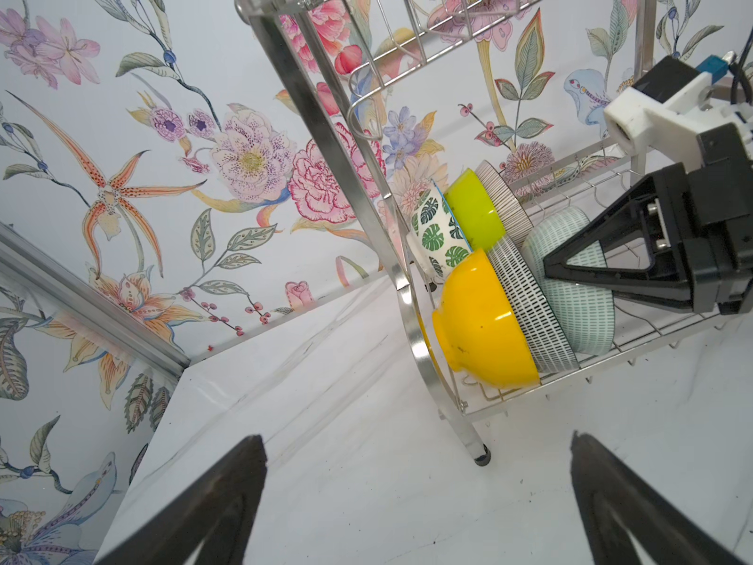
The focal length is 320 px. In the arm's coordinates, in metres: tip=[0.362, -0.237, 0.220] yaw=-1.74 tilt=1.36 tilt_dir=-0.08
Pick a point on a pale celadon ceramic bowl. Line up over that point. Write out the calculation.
Pale celadon ceramic bowl: pixel (582, 313)
Going straight down, the gripper lands: below the picture
Offset right in the picture ≈ 0.083 m
Offset up in the picture ≈ 0.106 m
Picture right, in the arm's axes = (cos(yaw), sin(yaw)) = (cos(-1.74), sin(-1.74)) = (-0.168, -0.986)
Picture up, in the arm's axes = (-sin(yaw), cos(yaw)) = (0.986, -0.168)
Move = offset right × picture right + offset up × picture up = 0.083 × (-0.168, -0.986) + 0.106 × (0.986, -0.168) = (0.091, -0.100) m
Goal = tip + move = (0.362, -0.237) + (0.091, -0.100) = (0.453, -0.337) m
Length of the move = √(0.091² + (-0.100)²) = 0.135 m
Lined up before the move (within 0.02 m)? 0.135 ≥ 0.02, so no
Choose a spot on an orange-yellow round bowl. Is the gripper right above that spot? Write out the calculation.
Orange-yellow round bowl: pixel (479, 318)
Going straight down, the gripper lands: below the picture
Offset right in the picture ≈ 0.018 m
Offset up in the picture ≈ 0.110 m
Picture right, in the arm's axes = (cos(yaw), sin(yaw)) = (cos(-1.74), sin(-1.74)) = (-0.168, -0.986)
Picture up, in the arm's axes = (-sin(yaw), cos(yaw)) = (0.986, -0.168)
Move = offset right × picture right + offset up × picture up = 0.018 × (-0.168, -0.986) + 0.110 × (0.986, -0.168) = (0.105, -0.036) m
Goal = tip + move = (0.362, -0.237) + (0.105, -0.036) = (0.467, -0.273) m
Length of the move = √(0.105² + (-0.036)²) = 0.111 m
Lined up (within 0.02 m)? 0.111 ≥ 0.02, so no
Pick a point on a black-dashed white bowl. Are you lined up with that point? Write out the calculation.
Black-dashed white bowl: pixel (524, 294)
Going straight down, the gripper lands: below the picture
Offset right in the picture ≈ 0.050 m
Offset up in the picture ≈ 0.115 m
Picture right, in the arm's axes = (cos(yaw), sin(yaw)) = (cos(-1.74), sin(-1.74)) = (-0.168, -0.986)
Picture up, in the arm's axes = (-sin(yaw), cos(yaw)) = (0.986, -0.168)
Move = offset right × picture right + offset up × picture up = 0.050 × (-0.168, -0.986) + 0.115 × (0.986, -0.168) = (0.105, -0.069) m
Goal = tip + move = (0.362, -0.237) + (0.105, -0.069) = (0.467, -0.306) m
Length of the move = √(0.105² + (-0.069)²) = 0.126 m
Lined up (within 0.02 m)? 0.126 ≥ 0.02, so no
